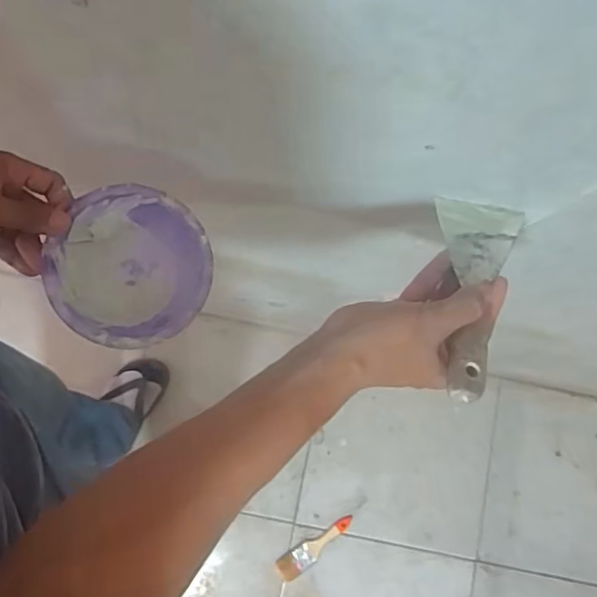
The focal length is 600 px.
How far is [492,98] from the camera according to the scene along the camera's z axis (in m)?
0.34

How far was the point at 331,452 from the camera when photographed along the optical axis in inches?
51.93

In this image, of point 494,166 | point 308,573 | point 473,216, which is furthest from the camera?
point 308,573

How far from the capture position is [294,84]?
37.8 centimetres

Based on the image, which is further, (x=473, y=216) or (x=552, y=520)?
(x=552, y=520)

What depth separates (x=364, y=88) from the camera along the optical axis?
1.201ft

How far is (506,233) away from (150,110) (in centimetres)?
29.4

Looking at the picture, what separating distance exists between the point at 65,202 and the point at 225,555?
101.1 cm

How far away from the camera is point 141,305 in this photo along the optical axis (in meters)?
0.52

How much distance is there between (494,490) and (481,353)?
3.363 feet

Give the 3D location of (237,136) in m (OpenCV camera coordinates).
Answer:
(-0.047, -0.126, 0.465)

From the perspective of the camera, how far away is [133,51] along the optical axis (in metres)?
0.38

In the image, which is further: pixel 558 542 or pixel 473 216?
pixel 558 542

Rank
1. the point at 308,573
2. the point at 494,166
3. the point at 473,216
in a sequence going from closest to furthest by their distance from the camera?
the point at 494,166 < the point at 473,216 < the point at 308,573

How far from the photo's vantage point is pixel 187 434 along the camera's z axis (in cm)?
37.7

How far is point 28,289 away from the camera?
133.4 centimetres

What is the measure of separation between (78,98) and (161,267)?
0.15 meters

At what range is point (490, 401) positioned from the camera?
1.34 meters

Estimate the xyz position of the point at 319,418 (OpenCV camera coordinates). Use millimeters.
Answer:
(13, 76, 379)

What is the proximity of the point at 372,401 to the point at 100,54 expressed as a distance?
1.06m

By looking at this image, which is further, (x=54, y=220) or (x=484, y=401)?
(x=484, y=401)

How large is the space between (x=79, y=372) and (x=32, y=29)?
1012 millimetres

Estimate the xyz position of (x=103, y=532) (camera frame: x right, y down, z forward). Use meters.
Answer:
(-0.108, 0.130, 0.332)
